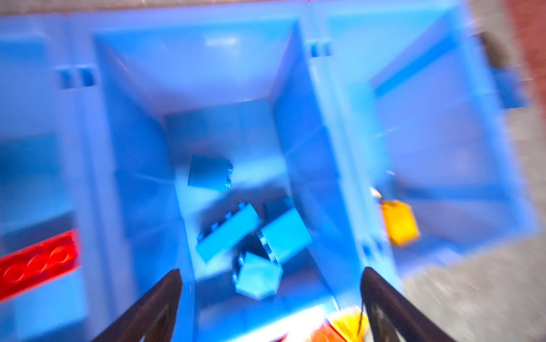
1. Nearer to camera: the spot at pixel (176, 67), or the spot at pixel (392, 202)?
The spot at pixel (176, 67) is nearer.
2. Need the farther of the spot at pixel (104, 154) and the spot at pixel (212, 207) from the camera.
The spot at pixel (212, 207) is the more distant one.
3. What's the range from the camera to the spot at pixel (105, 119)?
Depth: 10.8 cm.
